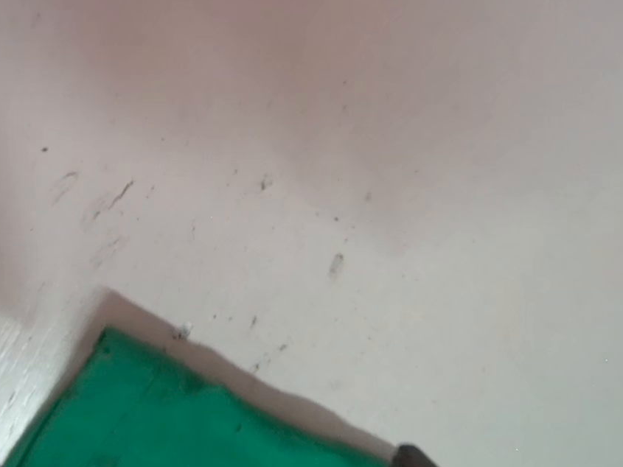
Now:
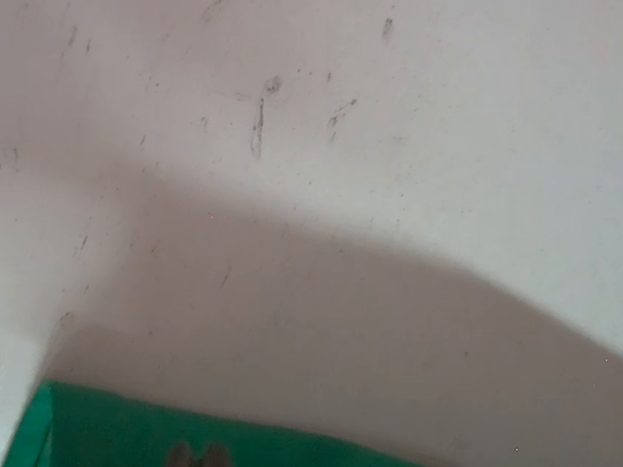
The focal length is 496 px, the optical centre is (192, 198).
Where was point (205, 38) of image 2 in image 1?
[94, 285]
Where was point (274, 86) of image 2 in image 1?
[181, 334]
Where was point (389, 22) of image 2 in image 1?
[339, 257]
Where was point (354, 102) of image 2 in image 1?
[283, 347]
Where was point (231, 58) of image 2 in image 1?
[127, 306]
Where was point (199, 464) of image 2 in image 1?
on the gripper
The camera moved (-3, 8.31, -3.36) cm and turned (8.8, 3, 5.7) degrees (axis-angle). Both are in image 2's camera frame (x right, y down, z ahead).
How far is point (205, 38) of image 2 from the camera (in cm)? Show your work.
In image 1: (94, 285)
Lens distortion: small, but non-square pixels can throw off triangulation
Depth by eye ≈ 14.5 cm
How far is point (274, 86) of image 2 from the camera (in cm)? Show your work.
In image 1: (181, 334)
Lens distortion: small, but non-square pixels can throw off triangulation
Depth by eye ≈ 15.2 cm
